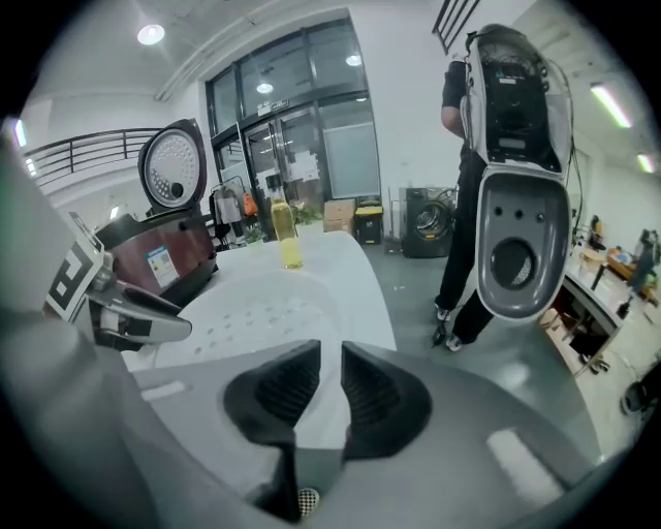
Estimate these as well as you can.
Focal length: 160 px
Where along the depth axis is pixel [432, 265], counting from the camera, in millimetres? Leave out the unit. 1655
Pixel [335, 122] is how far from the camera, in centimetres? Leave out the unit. 208.7
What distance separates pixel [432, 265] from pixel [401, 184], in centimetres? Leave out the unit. 133.4
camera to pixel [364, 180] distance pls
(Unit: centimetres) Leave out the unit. 249.6
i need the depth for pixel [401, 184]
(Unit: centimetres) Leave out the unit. 212.8
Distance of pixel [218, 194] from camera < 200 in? yes
